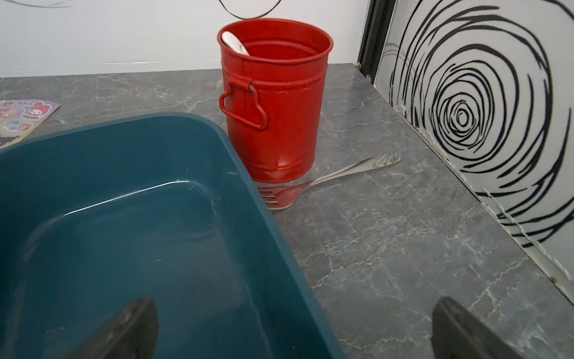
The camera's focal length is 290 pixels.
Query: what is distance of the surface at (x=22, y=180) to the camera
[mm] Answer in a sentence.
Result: The camera is separated from the surface at (x=22, y=180) by 200mm.
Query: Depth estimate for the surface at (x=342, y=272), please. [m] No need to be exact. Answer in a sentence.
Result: The distance between the lens and the surface at (x=342, y=272) is 0.22m.
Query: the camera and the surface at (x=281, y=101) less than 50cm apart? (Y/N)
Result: Y
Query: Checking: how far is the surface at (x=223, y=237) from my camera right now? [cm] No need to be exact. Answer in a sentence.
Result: The surface at (x=223, y=237) has a depth from the camera of 23cm.
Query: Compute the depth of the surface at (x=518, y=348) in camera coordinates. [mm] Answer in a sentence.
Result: The camera sees the surface at (x=518, y=348) at a depth of 192mm.
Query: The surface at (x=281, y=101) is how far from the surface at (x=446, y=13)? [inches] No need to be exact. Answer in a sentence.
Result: The estimated distance from the surface at (x=281, y=101) to the surface at (x=446, y=13) is 11in.
